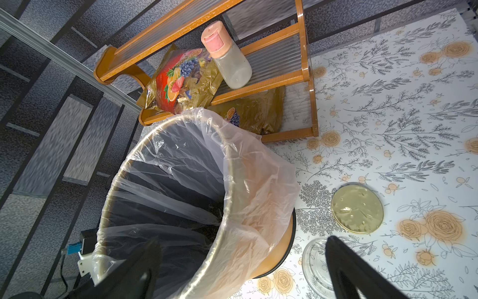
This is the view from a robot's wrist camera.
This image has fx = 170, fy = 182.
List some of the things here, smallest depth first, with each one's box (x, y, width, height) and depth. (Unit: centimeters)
- gold round lid: [331, 185, 53, 49], 31.6 cm
- bottle with pink cap: [201, 21, 51, 68], 34.7 cm
- brown wooden shelf rack: [94, 0, 224, 143], 35.7 cm
- gold red snack bag: [137, 44, 85, 70], 40.0 cm
- trash bin with plastic bag: [91, 108, 208, 191], 43.4 cm

